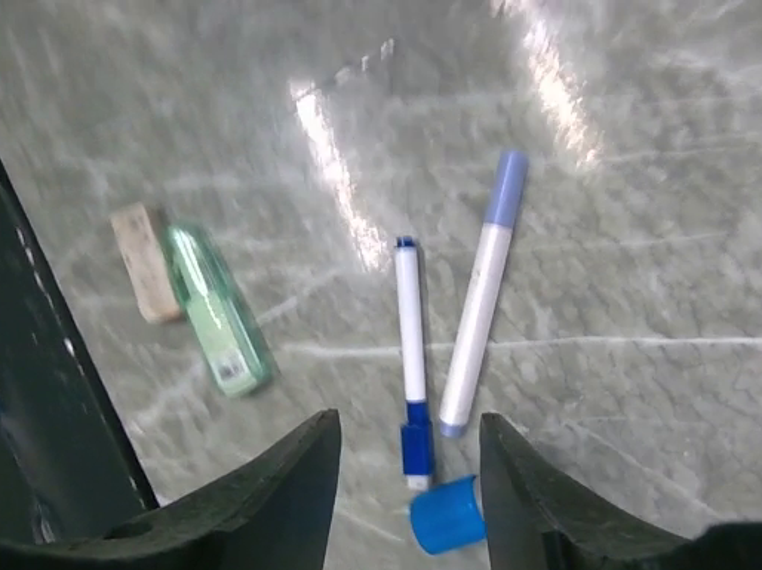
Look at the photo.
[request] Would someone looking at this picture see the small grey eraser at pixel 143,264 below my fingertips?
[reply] Nope
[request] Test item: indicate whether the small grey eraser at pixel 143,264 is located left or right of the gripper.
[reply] Left
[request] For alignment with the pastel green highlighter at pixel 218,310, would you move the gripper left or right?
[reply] Left
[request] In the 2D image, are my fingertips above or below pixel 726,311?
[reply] Below
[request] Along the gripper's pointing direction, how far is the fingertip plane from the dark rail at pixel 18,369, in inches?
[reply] About 4.3 inches
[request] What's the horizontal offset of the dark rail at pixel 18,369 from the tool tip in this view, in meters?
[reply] Left 0.217 meters
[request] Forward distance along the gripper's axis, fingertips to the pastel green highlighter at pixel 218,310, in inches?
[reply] About 4.2 inches
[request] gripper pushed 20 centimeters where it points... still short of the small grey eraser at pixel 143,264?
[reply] Nope
